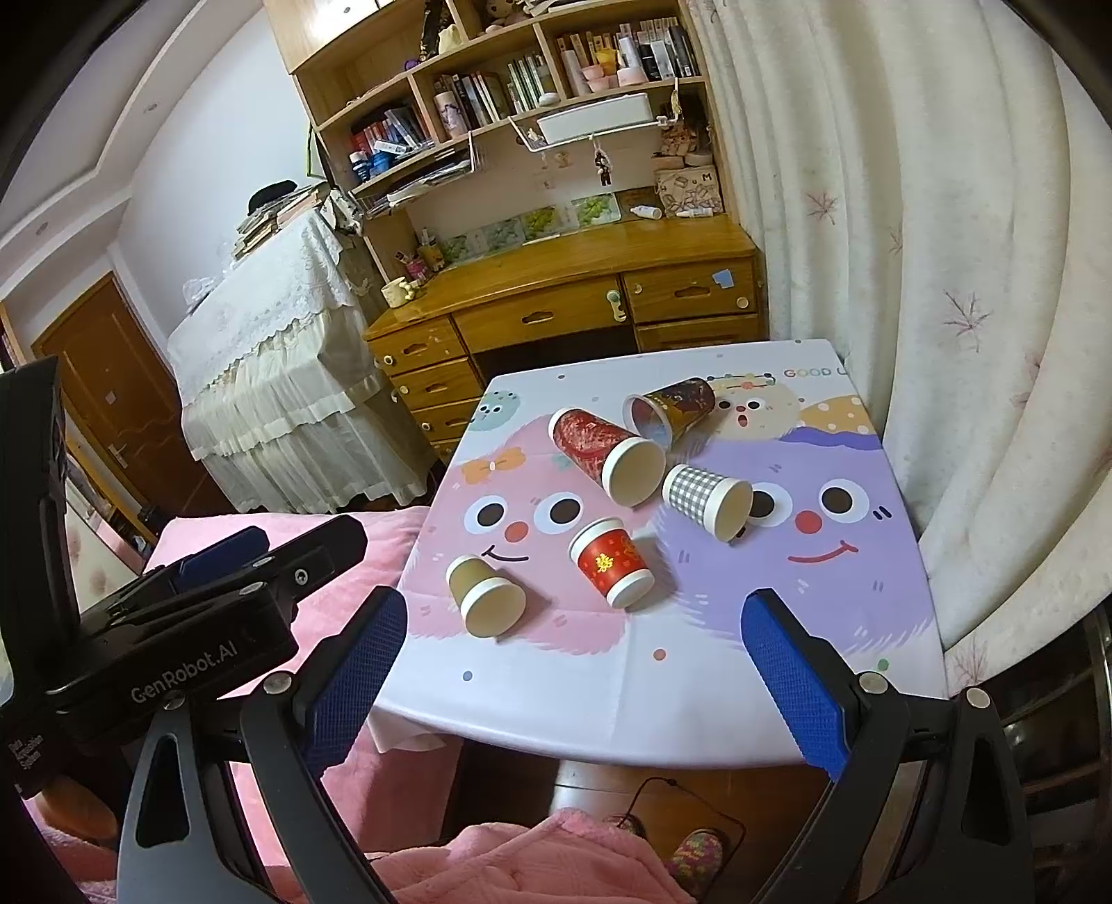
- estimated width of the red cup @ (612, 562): 6.7 cm
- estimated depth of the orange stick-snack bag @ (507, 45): not found
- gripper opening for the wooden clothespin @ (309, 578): no wooden clothespin in view
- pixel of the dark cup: (671, 410)
